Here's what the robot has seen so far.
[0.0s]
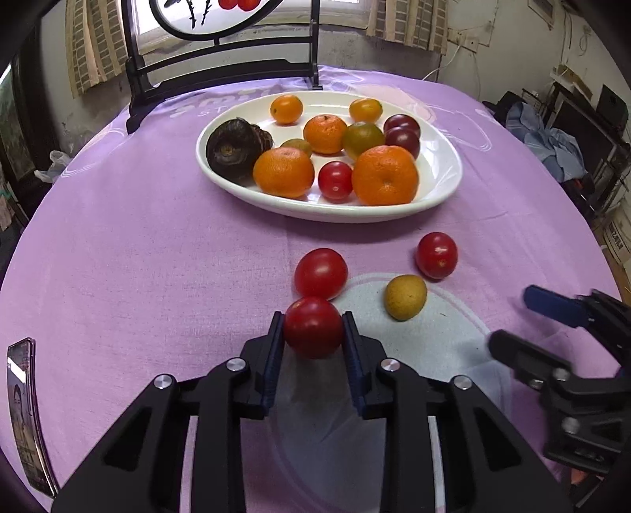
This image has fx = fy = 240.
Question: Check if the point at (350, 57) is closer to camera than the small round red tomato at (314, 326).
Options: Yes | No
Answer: No

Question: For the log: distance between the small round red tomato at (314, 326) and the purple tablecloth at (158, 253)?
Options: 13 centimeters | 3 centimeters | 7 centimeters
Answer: 13 centimeters

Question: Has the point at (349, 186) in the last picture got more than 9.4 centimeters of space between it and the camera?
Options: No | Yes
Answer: Yes

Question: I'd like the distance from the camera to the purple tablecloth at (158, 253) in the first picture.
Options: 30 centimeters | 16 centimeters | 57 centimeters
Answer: 16 centimeters

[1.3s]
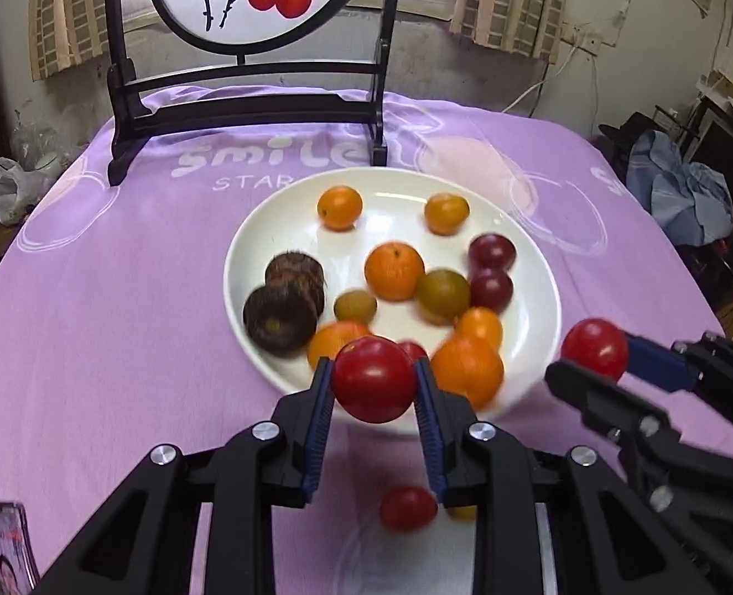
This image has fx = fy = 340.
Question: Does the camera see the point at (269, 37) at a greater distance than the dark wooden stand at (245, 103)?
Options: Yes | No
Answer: No

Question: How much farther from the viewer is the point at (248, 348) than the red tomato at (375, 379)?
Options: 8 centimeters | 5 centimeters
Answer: 8 centimeters

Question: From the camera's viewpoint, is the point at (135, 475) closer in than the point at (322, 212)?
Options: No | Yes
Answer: Yes

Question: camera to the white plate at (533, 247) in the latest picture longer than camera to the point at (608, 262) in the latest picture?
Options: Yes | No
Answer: No

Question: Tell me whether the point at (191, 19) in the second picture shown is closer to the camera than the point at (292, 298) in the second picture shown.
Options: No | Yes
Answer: No

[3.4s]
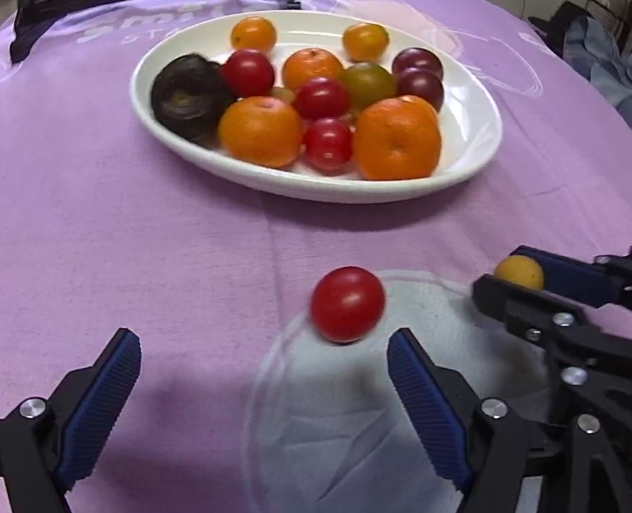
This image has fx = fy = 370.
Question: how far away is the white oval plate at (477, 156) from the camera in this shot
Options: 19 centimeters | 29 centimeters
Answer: 19 centimeters

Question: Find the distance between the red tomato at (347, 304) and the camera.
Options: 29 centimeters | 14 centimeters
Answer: 14 centimeters

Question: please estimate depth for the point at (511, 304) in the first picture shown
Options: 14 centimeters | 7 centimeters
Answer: 14 centimeters

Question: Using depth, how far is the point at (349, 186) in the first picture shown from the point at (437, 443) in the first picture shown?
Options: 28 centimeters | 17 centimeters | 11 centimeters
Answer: 17 centimeters

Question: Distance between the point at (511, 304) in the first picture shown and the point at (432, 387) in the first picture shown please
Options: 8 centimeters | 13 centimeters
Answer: 13 centimeters

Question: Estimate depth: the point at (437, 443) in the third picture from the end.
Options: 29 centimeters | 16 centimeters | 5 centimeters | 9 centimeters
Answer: 9 centimeters

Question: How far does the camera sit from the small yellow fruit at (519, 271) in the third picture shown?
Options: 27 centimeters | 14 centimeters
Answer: 14 centimeters

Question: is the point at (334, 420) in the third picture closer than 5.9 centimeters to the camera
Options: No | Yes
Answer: No

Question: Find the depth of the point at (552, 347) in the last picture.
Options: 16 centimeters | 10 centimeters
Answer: 10 centimeters

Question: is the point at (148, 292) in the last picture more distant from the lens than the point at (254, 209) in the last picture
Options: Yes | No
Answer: No

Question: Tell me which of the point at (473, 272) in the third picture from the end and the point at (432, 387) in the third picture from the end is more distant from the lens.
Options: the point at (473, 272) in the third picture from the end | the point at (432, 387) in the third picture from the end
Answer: the point at (473, 272) in the third picture from the end

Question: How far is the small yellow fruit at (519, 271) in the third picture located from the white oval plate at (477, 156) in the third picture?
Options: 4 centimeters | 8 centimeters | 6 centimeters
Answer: 8 centimeters

